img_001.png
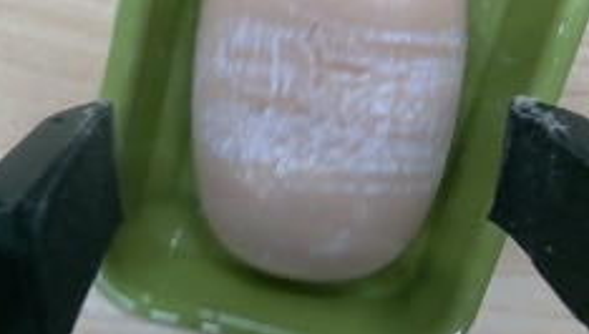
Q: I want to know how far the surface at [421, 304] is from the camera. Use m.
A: 0.132 meters
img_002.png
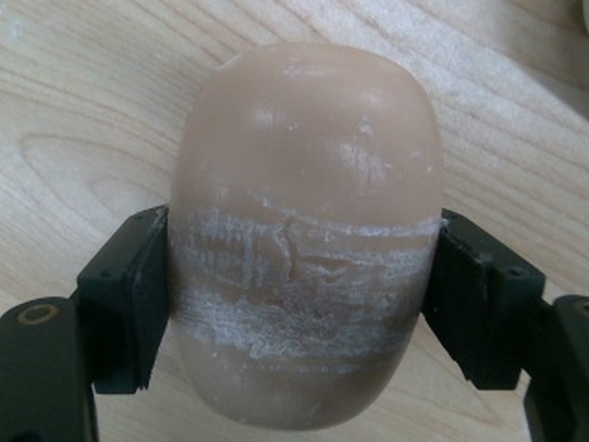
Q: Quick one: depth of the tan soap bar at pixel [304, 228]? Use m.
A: 0.072 meters
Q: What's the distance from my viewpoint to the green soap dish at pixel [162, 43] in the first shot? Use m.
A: 0.121 meters
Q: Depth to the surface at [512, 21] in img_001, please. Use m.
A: 0.122 meters
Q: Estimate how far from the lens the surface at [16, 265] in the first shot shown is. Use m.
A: 0.065 meters
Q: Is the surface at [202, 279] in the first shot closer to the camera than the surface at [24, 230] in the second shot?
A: no
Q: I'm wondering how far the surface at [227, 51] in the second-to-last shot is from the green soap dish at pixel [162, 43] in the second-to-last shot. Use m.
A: 0.033 meters
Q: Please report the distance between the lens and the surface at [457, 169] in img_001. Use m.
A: 0.133 meters
